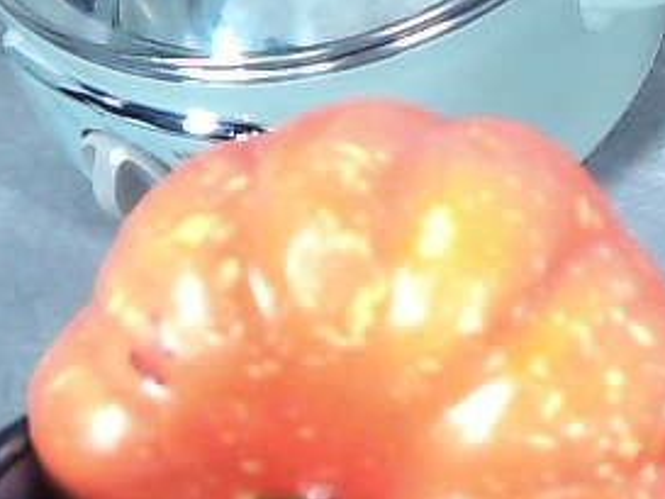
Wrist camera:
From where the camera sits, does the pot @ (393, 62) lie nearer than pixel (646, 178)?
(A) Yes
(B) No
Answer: (A)
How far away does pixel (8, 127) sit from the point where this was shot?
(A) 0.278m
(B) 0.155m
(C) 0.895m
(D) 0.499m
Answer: (D)
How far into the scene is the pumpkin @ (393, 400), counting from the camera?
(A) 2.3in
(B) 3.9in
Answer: (B)
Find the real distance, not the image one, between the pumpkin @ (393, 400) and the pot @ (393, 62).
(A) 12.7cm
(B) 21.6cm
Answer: (B)
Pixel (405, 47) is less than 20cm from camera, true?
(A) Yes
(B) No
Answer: (B)
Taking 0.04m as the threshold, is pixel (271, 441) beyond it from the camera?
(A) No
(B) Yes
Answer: (B)
